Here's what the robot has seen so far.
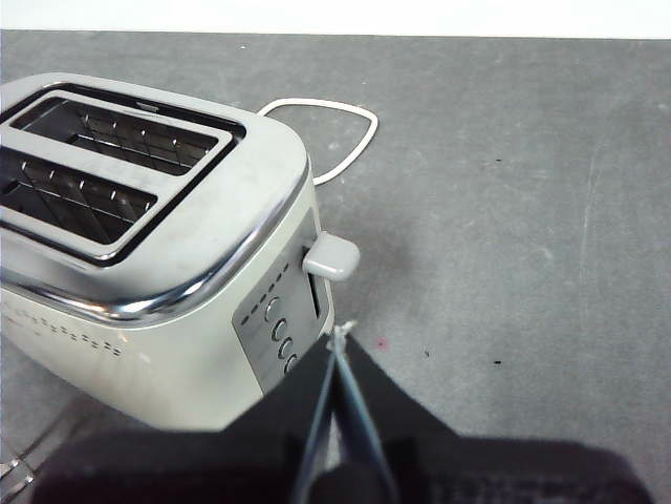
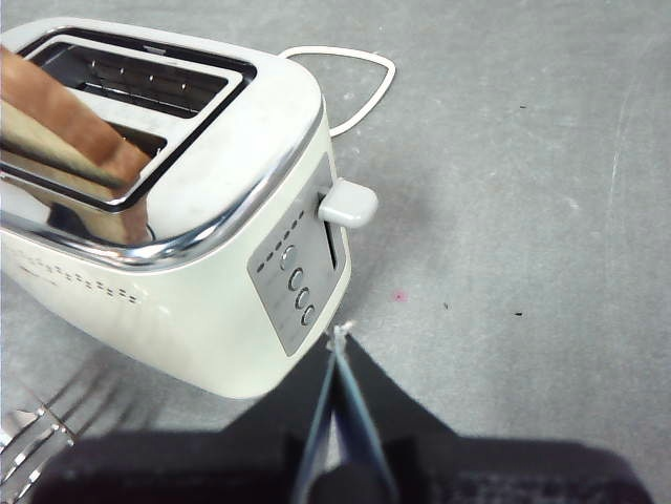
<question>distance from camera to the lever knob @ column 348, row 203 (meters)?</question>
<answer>0.267</answer>
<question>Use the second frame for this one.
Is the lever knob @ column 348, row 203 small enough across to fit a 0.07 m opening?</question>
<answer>Yep.</answer>
